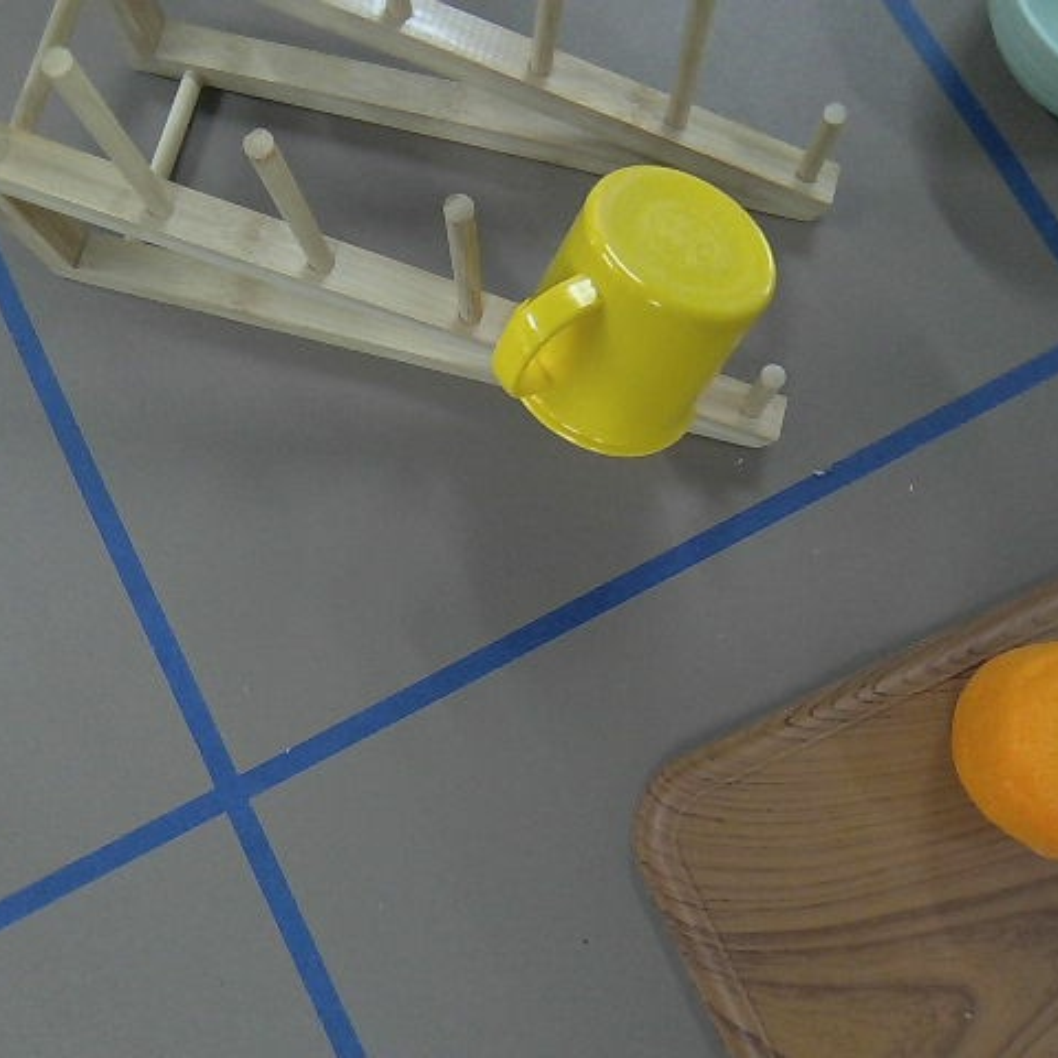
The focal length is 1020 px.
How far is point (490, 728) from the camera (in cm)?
39.9
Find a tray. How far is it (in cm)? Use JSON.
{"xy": [851, 915], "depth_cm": 37.1}
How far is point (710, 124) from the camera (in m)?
0.404
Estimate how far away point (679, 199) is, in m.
0.327
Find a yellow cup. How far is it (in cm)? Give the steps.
Location: (660, 276)
Opposite edges: (558, 433), (717, 189)
Size in pixels = sqrt((717 - 558)**2 + (433 - 189)**2) = 291 px
Real size ~ 9.4 cm
Depth = focal length * real size / size in pixels = 1020 * 9.4 / 291 = 32.9 cm
